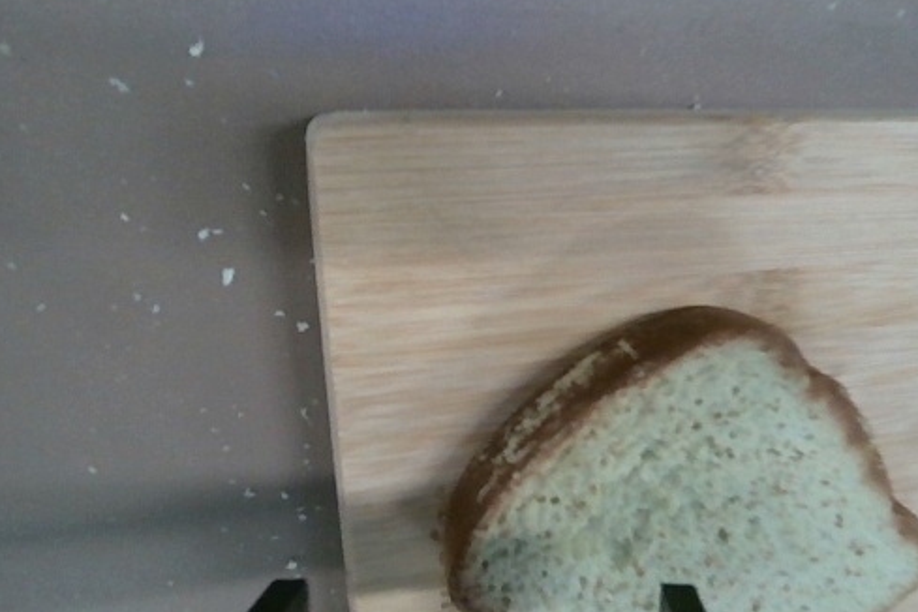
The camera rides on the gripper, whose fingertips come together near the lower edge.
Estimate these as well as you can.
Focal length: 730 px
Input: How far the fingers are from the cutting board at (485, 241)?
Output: roughly 83 millimetres
